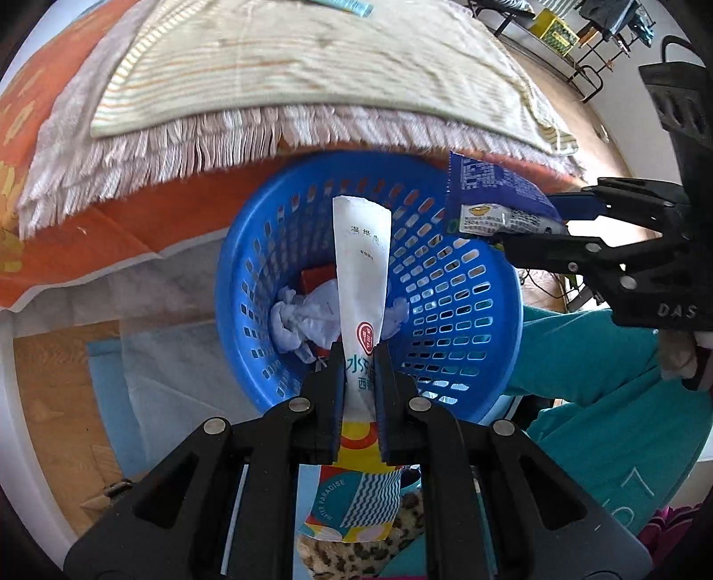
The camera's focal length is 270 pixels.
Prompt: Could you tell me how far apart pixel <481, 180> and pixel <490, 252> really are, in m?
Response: Straight line: 0.138 meters.

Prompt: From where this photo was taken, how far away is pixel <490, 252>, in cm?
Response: Its depth is about 24.7 centimeters.

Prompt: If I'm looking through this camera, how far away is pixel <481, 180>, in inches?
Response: Estimated at 5.0 inches.

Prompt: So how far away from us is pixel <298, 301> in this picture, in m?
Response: Around 0.388 meters.

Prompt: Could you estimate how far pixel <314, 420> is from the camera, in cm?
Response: Its depth is about 7.5 centimeters.

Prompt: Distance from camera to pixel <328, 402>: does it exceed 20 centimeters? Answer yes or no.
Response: no

